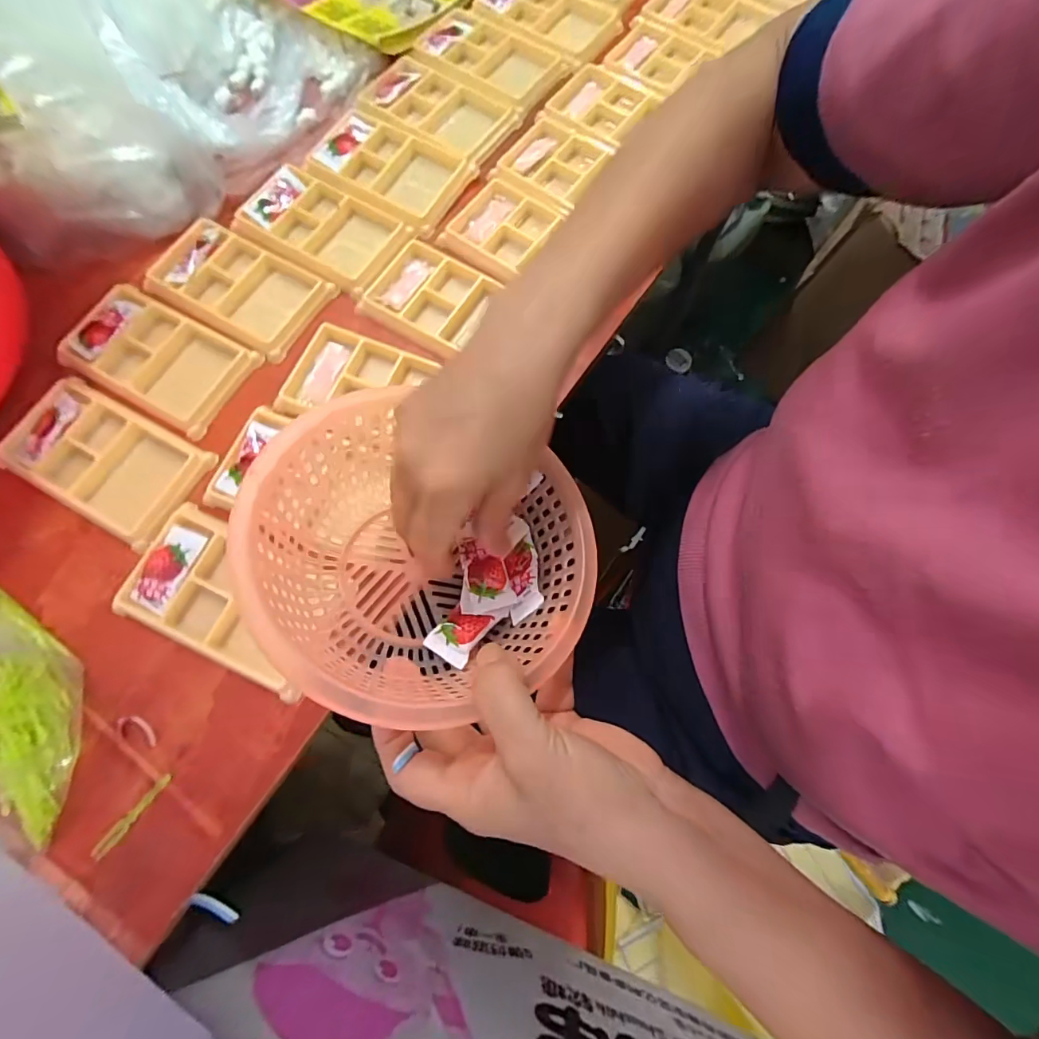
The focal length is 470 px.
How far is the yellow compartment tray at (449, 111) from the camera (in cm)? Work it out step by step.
Edge pixels: (379, 74), (506, 140)
True size: about 12.8 cm
Size in pixels = sqrt((506 - 379)^2 + (140 - 74)^2) = 143 px
Distance = focal length * true size / size in pixels = 470 * 12.8 / 143 = 42.1 cm
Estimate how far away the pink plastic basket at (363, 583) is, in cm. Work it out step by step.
Edge pixels: (228, 558), (596, 558)
True size: about 19.4 cm
Size in pixels = 596 - 228 = 368 px
Distance = focal length * true size / size in pixels = 470 * 19.4 / 368 = 24.8 cm
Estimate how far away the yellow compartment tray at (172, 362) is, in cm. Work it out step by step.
Edge pixels: (82, 318), (229, 400)
True size: about 12.7 cm
Size in pixels = sqrt((229 - 82)^2 + (400 - 318)^2) = 168 px
Distance = focal length * true size / size in pixels = 470 * 12.7 / 168 = 35.5 cm
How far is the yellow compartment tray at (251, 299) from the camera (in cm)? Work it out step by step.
Edge pixels: (169, 247), (307, 325)
True size: about 12.7 cm
Size in pixels = sqrt((307 - 169)^2 + (325 - 247)^2) = 159 px
Distance = focal length * true size / size in pixels = 470 * 12.7 / 159 = 37.5 cm
